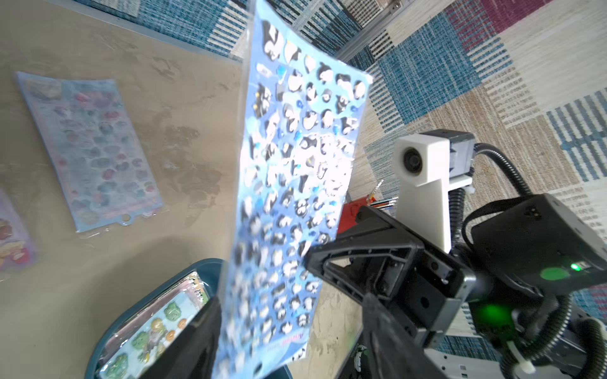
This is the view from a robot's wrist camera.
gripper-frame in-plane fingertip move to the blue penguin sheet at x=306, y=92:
right 0.01m, up 0.08m
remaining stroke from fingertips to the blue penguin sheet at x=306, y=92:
0.07m
